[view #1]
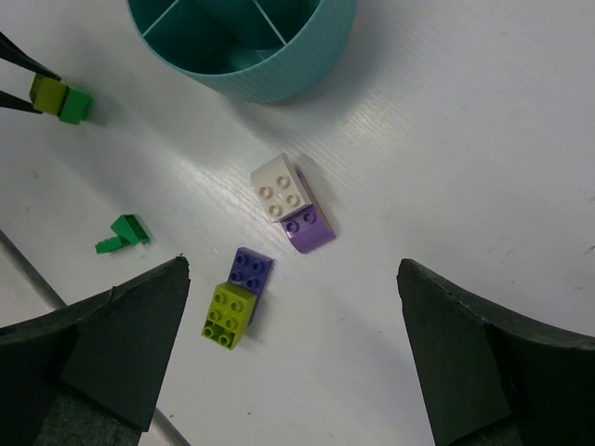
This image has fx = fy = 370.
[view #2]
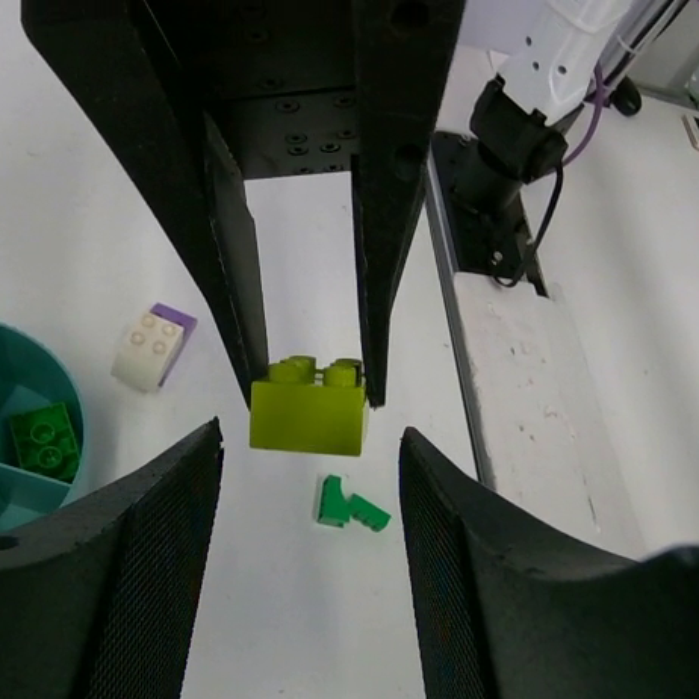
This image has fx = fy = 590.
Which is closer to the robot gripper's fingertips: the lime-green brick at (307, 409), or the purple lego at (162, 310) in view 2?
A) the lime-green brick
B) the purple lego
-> A
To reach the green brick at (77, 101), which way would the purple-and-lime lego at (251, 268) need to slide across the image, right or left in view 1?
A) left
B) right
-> A
